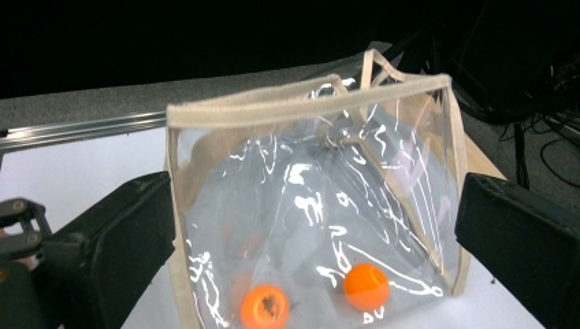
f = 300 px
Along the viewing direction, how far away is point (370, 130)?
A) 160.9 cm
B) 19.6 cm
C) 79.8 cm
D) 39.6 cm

D) 39.6 cm

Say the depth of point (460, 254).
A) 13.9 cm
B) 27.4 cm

B) 27.4 cm

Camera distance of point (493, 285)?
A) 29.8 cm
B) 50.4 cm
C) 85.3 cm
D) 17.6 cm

A) 29.8 cm

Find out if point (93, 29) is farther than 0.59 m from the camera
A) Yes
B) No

A) Yes

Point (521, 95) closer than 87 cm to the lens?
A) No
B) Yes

A) No

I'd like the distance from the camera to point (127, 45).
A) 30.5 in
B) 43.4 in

B) 43.4 in

